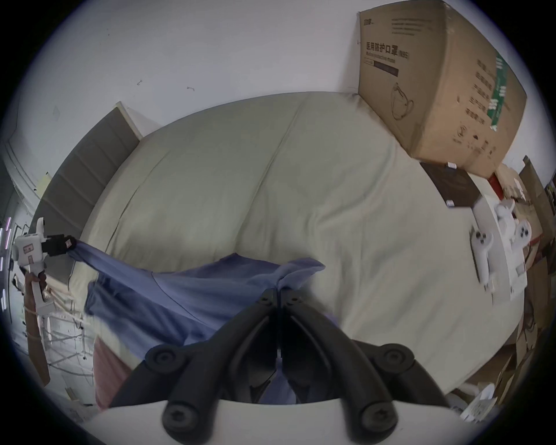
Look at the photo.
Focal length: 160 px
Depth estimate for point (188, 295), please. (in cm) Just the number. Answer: 15.8
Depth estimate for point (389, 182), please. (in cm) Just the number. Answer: 30.5
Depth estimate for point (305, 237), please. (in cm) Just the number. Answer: 27.2
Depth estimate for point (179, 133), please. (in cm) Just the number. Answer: 63.1
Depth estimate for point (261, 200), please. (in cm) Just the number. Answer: 32.5
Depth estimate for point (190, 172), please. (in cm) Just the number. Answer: 42.2
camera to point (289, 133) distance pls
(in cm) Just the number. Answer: 44.4
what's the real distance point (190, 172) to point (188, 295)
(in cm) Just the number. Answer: 38.2
